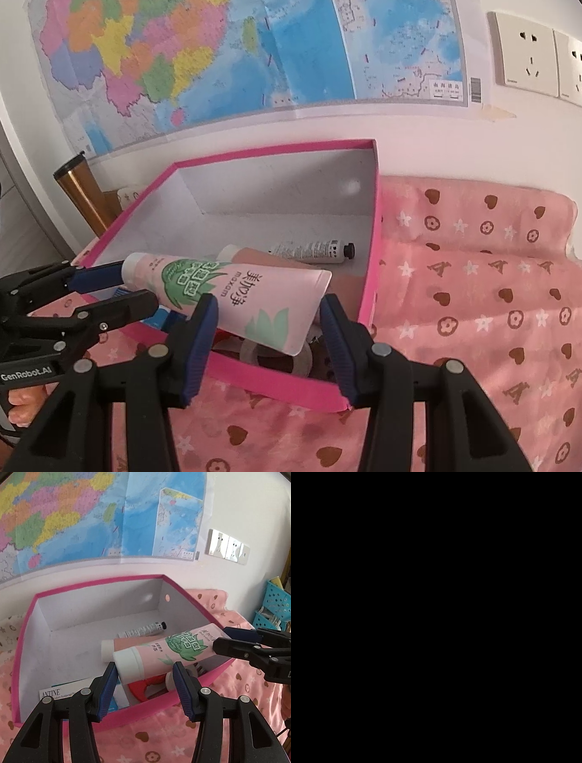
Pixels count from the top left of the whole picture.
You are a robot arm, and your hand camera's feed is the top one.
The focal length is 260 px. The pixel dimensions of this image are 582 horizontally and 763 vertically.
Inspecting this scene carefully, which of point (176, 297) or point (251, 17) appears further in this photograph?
point (251, 17)

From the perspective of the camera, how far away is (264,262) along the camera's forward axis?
0.875 ft

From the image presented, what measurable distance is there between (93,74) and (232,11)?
35.3 cm

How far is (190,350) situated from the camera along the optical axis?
0.241ft

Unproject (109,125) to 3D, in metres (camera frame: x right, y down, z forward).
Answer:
(-0.381, -0.238, 0.422)

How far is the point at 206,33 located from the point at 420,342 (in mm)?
416

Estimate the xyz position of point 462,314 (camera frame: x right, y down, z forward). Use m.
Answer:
(0.162, 0.073, 0.198)

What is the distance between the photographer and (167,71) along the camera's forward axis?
0.988 ft

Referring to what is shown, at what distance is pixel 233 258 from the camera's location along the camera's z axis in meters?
0.280

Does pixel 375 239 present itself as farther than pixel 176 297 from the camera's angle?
Yes

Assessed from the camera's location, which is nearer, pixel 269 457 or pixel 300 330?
pixel 300 330

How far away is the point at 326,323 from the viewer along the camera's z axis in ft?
0.344

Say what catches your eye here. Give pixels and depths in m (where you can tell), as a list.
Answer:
- pink patterned cloth (490, 308)
- box (278, 151): 0.298 m
- copper flask (82, 193): 0.400 m
- map (235, 41): 0.248 m

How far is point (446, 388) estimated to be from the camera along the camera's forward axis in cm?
5.7

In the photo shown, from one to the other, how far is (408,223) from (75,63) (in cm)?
70.2

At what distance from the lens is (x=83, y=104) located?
0.402 meters

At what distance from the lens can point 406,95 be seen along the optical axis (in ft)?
0.765

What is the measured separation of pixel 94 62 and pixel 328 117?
1.530ft
